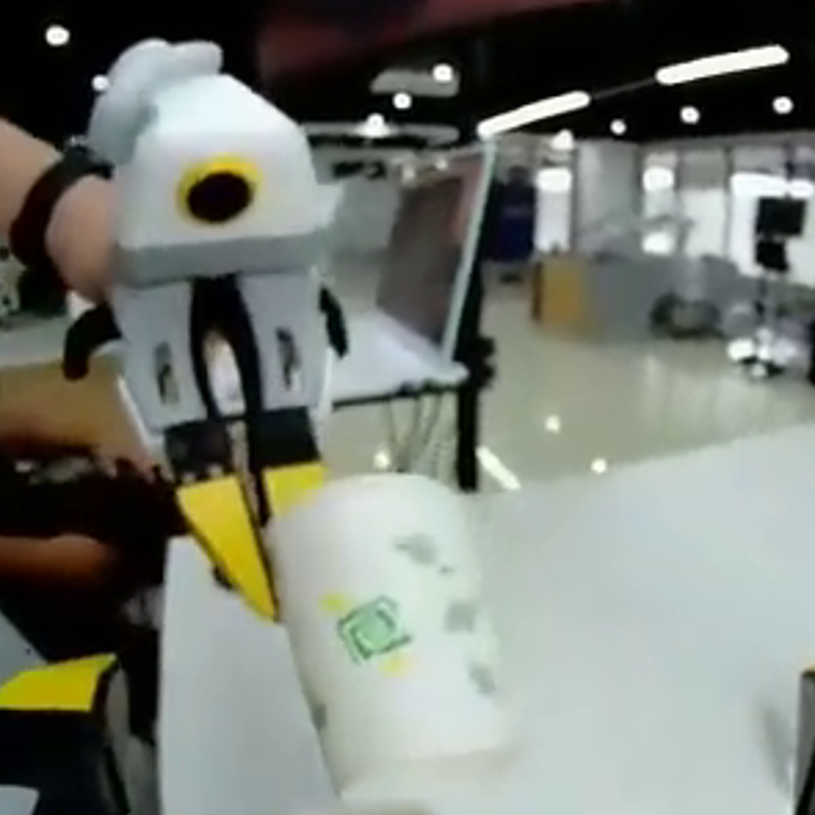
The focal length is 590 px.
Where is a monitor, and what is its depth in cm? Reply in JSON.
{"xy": [437, 227], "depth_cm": 65.8}
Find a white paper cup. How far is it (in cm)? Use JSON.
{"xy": [377, 556], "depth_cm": 14.9}
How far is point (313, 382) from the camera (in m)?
0.204
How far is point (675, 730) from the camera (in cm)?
33.6
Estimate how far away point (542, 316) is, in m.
5.258
